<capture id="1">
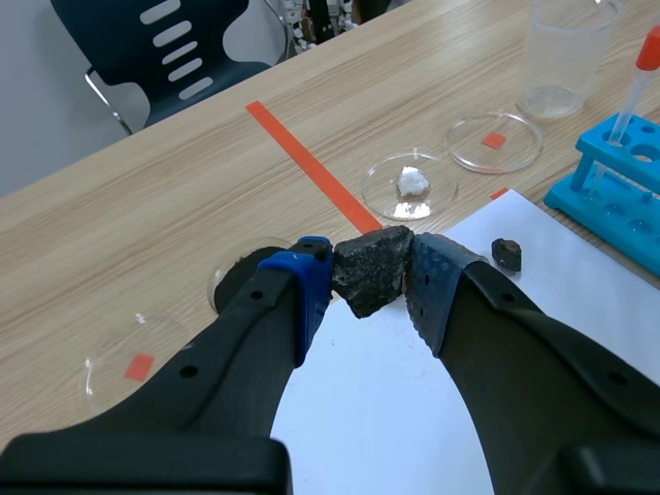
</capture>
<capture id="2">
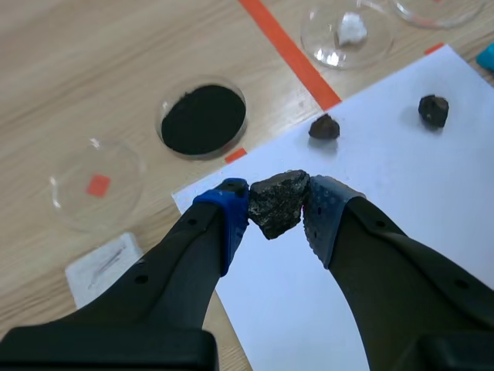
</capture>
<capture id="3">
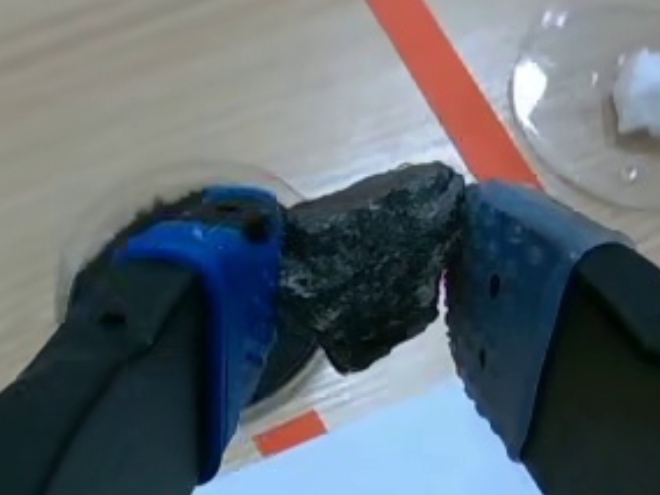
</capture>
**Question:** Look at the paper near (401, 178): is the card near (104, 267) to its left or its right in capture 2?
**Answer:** left

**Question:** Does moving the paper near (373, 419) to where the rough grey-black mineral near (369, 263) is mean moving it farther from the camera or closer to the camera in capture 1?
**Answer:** closer

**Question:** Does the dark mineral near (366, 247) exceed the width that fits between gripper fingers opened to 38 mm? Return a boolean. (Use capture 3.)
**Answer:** false

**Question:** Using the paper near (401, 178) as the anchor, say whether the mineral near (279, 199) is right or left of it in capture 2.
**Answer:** left

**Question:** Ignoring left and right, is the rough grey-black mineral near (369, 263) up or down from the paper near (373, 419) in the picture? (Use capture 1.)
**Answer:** up

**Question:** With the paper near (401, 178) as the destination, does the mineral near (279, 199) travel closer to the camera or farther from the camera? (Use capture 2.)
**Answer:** farther

